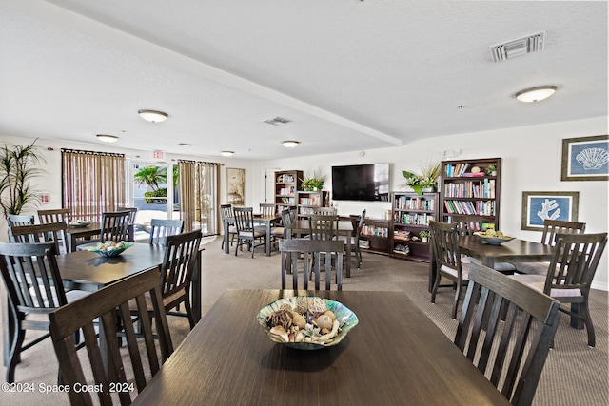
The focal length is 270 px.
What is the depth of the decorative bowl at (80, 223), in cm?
388.7
